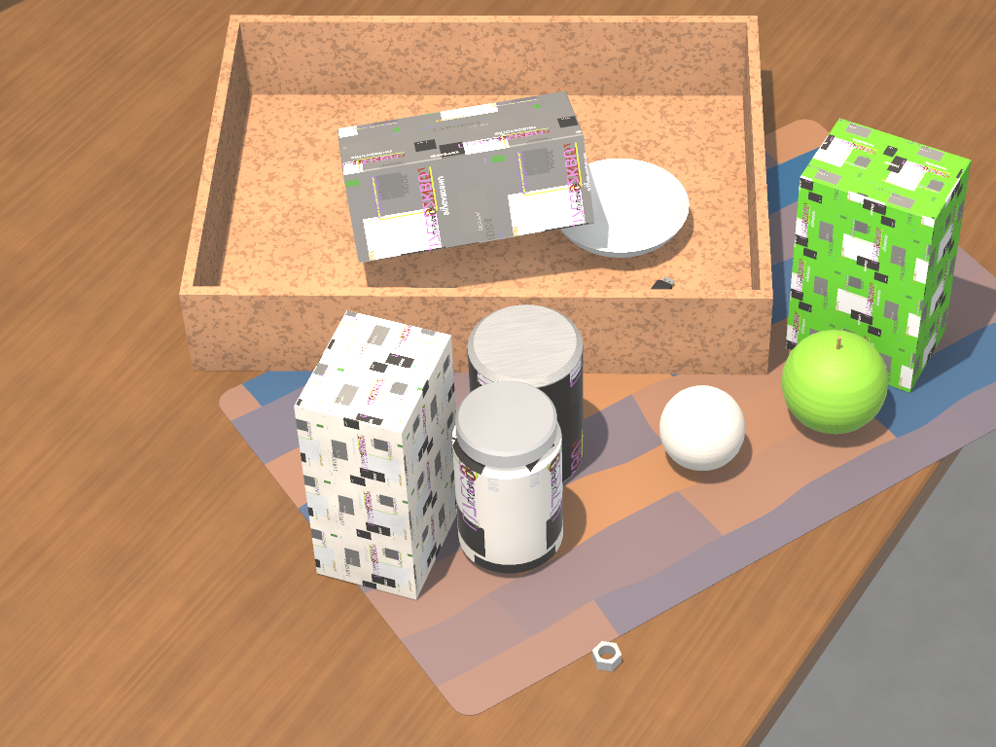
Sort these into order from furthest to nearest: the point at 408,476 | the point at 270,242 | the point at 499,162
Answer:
the point at 270,242
the point at 499,162
the point at 408,476

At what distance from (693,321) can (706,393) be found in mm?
70

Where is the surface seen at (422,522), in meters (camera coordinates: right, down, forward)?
(-0.047, 0.094, 1.496)

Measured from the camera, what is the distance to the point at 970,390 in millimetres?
1634

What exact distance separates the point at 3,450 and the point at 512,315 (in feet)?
1.202

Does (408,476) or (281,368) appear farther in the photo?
(281,368)

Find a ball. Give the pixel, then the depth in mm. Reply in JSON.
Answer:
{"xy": [702, 428], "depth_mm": 1552}

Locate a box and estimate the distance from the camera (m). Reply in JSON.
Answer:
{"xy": [379, 452], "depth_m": 1.428}

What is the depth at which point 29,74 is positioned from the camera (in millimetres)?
1896

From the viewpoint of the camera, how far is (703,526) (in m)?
1.560

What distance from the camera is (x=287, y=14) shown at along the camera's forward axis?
6.358 feet

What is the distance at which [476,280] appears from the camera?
5.633ft

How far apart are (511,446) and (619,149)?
0.423 m

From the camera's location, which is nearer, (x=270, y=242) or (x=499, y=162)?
(x=499, y=162)

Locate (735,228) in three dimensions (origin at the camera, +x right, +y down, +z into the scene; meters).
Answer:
(0.174, -0.106, 1.746)

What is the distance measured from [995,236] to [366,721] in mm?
607

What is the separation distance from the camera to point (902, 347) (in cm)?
160.7

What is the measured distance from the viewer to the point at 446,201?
1652mm

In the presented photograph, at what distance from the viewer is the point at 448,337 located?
4.786 feet
